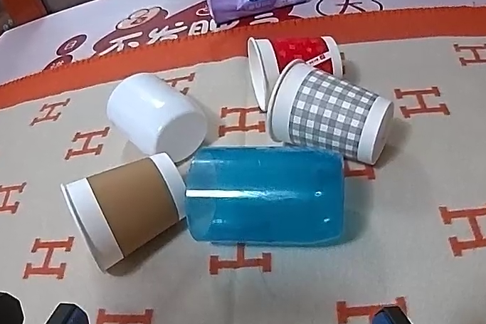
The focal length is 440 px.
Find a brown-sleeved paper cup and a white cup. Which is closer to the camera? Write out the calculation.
Brown-sleeved paper cup: pixel (124, 206), depth: about 31.1 cm
White cup: pixel (152, 112), depth: about 38.2 cm
Comparison: 31.1 < 38.2
Closer to the camera: brown-sleeved paper cup
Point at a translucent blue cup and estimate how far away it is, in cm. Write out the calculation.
Pixel: (271, 196)
Opposite edges: (186, 196), (344, 196)
Span in pixels = 344 - 186 = 158 px
Physical span: about 10.5 cm
Distance from the camera = focal length * physical span / span in pixels = 440 * 10.5 / 158 = 29.2 cm
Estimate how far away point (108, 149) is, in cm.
45.0
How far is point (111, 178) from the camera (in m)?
0.318
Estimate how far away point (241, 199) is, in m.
0.291
